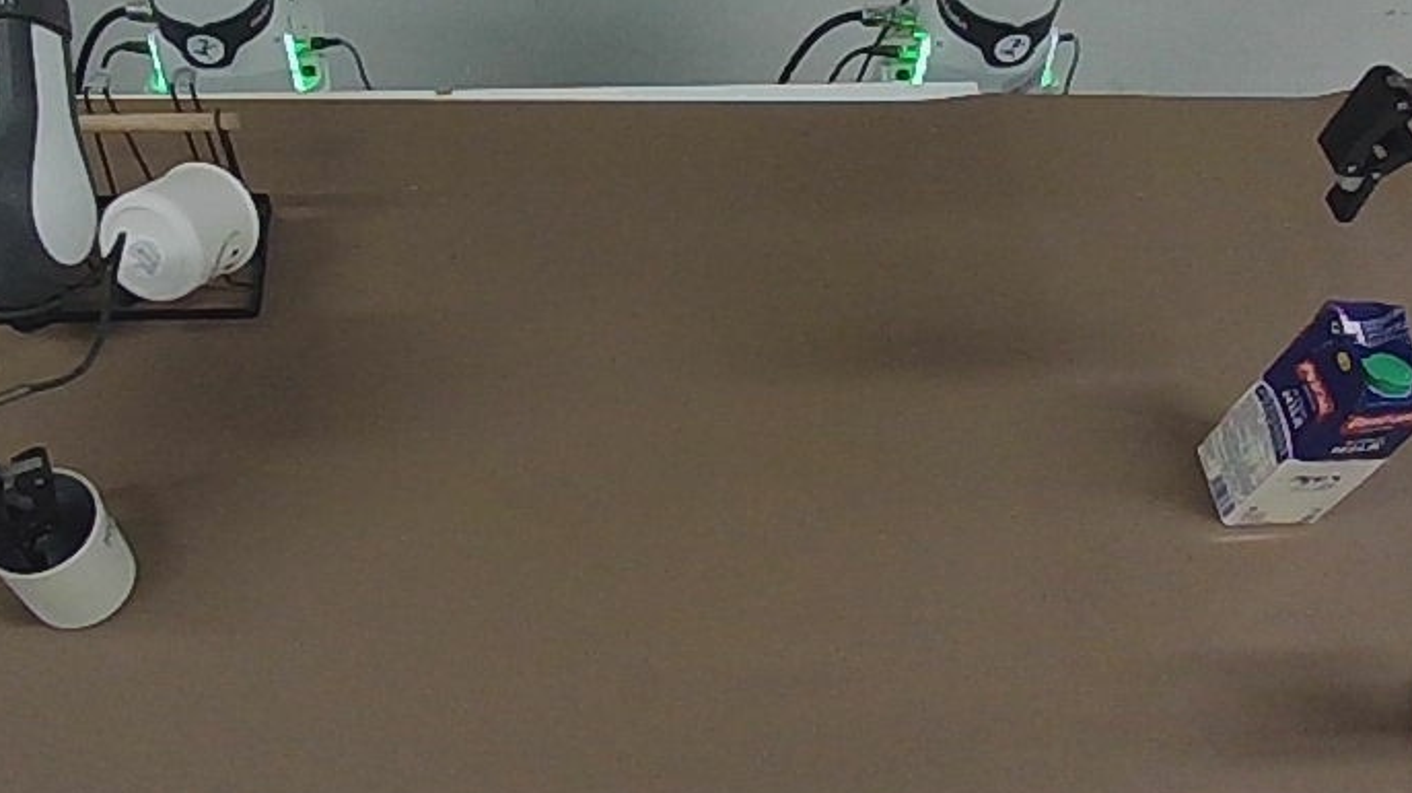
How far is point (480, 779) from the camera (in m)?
0.86
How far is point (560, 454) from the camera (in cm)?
101.3
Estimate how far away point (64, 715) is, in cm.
88.0
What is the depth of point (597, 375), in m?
1.05
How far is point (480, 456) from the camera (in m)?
1.01
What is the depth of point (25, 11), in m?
0.69
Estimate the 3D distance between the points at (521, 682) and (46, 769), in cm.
32.6
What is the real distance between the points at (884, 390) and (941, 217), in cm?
20.9
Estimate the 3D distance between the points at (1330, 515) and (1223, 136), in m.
0.42
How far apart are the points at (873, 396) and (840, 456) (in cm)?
6.7
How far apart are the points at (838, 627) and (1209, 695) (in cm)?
26.5
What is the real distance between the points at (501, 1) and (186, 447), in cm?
111.4
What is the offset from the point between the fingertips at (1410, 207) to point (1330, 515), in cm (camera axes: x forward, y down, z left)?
21.9, 21.6, -7.6
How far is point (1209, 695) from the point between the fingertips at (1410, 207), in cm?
36.6
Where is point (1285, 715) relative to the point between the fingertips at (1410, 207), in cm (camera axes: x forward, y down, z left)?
13.7, 34.6, 0.3
